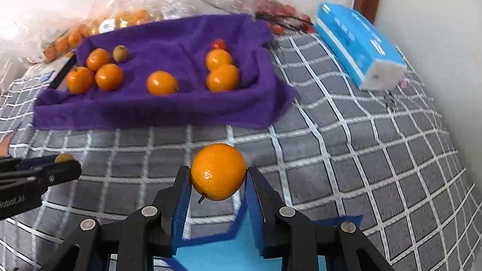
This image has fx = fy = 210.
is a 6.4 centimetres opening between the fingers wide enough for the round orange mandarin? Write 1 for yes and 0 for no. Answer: 1
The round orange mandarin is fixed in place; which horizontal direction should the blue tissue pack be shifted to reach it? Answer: left
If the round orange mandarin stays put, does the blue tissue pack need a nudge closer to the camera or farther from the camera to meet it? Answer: closer
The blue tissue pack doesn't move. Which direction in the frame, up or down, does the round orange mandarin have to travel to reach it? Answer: up
